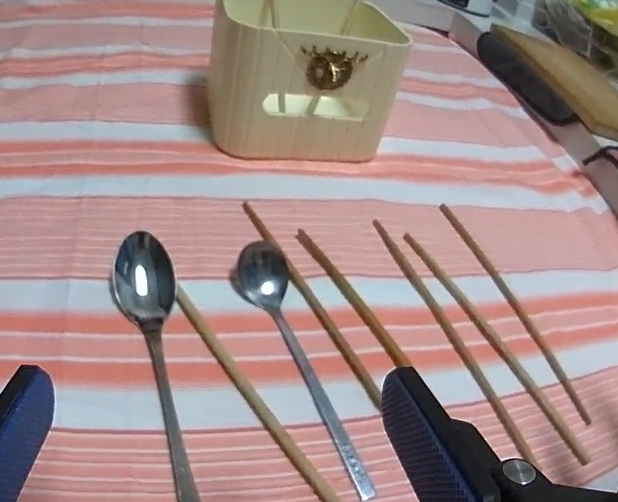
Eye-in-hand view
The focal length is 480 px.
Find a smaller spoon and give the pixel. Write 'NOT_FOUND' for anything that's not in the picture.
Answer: (297,359)
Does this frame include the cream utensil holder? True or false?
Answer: True
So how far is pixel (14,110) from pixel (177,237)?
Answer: 9.6 inches
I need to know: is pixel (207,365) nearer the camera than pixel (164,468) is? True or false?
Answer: False
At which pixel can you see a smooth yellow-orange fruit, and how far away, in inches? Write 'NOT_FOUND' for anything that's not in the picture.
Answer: NOT_FOUND
